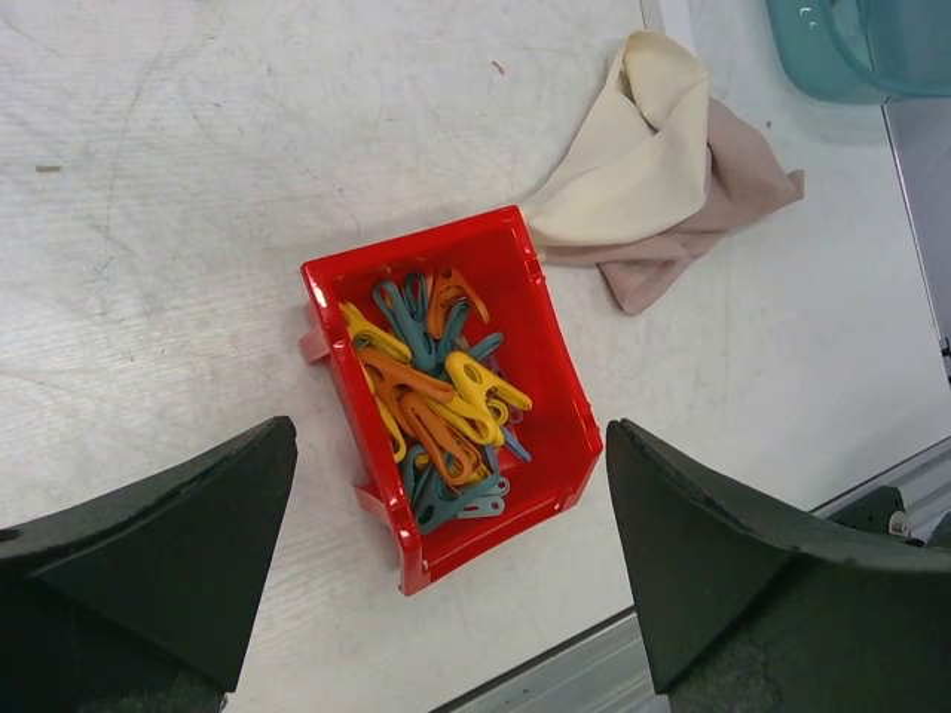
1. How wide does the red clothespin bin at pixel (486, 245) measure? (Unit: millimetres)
About 119 millimetres across.
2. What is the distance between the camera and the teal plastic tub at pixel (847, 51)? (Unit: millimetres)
About 450 millimetres.
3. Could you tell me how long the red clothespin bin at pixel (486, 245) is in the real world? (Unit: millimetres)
I'd guess 176 millimetres.
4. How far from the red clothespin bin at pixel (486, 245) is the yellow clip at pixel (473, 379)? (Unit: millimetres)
Around 75 millimetres.
